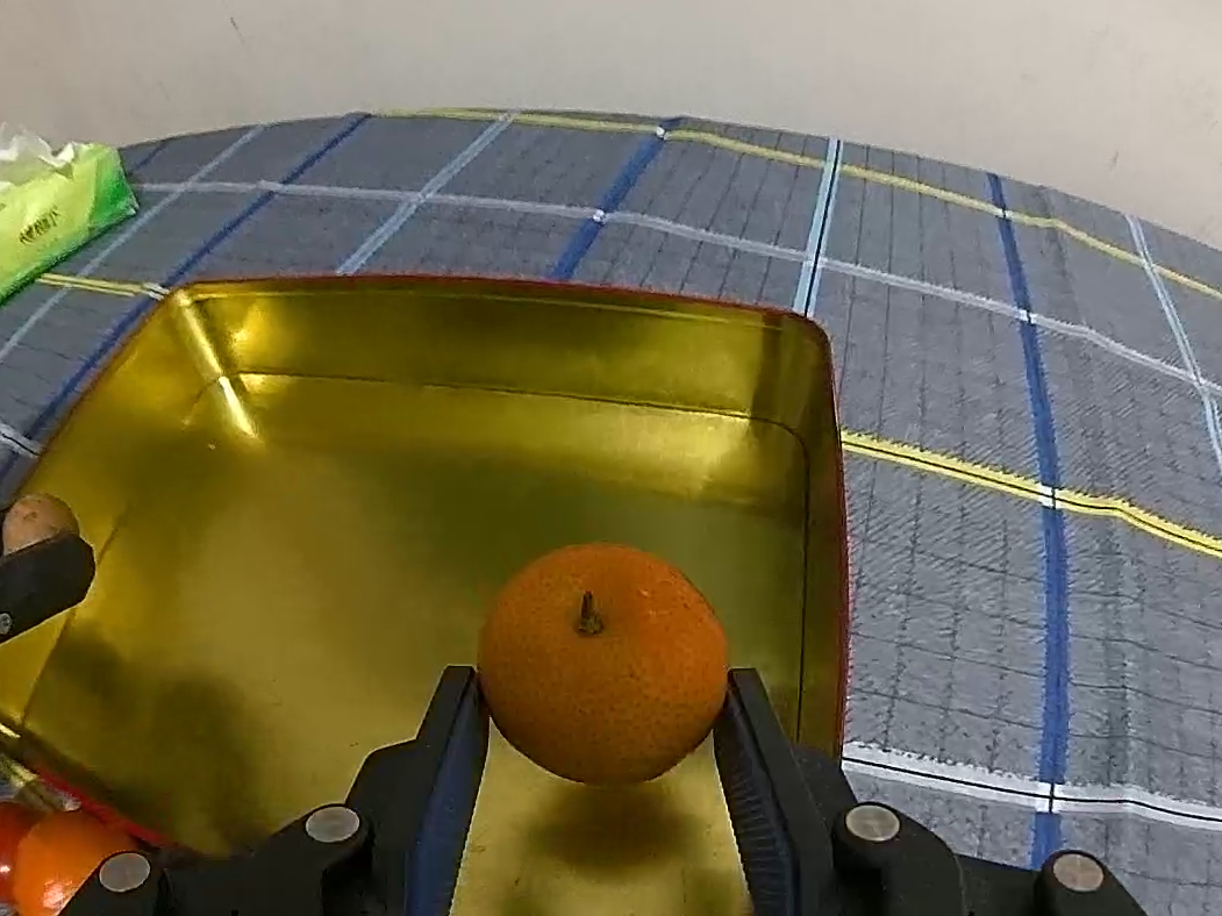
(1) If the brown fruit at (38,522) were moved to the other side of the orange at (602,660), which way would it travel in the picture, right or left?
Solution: right
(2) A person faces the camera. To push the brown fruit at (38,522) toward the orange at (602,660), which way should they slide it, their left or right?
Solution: left
